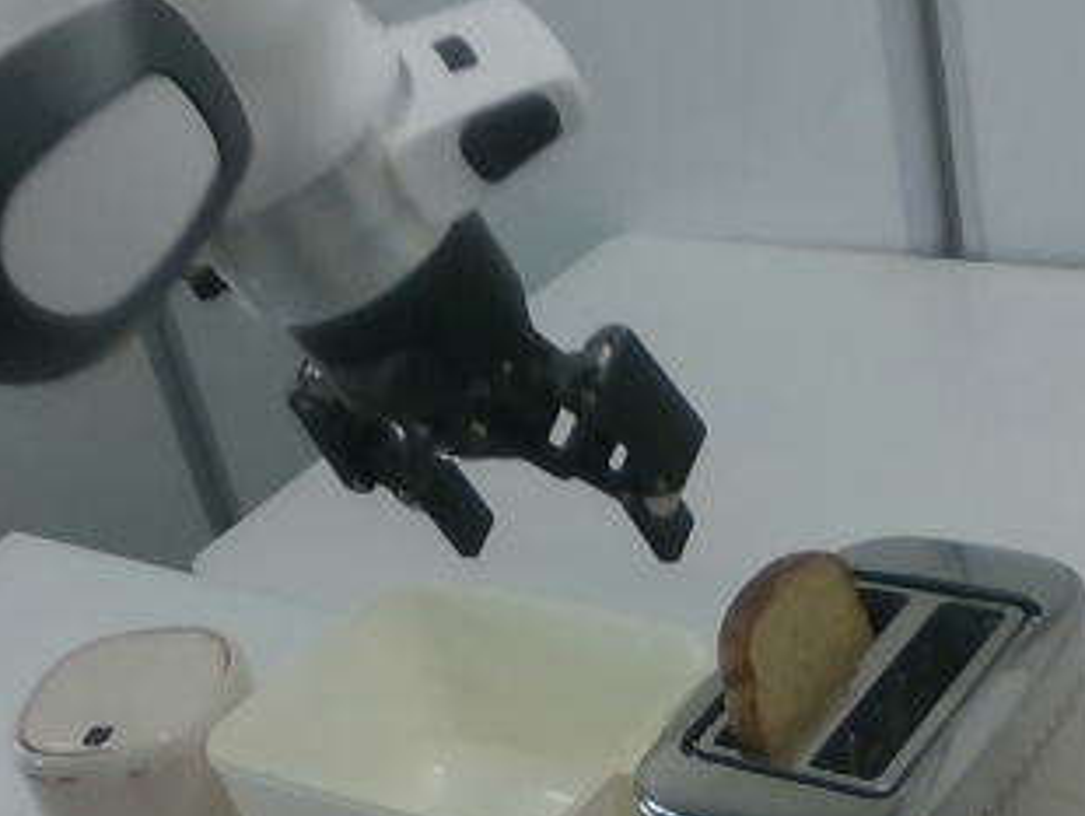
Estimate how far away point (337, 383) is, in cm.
71.1
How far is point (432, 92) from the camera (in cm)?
65.1
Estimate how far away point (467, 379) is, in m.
0.703
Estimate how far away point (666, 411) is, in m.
0.734
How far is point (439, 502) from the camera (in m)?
0.813
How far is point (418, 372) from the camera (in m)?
0.695
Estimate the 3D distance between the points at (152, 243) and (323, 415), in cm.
20.1
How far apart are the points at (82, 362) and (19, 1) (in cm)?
9.7
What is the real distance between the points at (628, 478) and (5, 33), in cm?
27.4
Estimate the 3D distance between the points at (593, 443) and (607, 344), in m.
0.046
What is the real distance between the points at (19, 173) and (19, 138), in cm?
0.9
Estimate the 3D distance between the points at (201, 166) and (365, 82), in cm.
7.3
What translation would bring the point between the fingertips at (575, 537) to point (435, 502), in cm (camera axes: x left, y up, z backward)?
5.3, 1.3, 0.2
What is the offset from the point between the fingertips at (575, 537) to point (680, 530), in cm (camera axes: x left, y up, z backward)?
-3.7, 0.0, 4.5
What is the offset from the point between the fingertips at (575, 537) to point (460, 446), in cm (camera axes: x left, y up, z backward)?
4.2, 3.0, 4.8
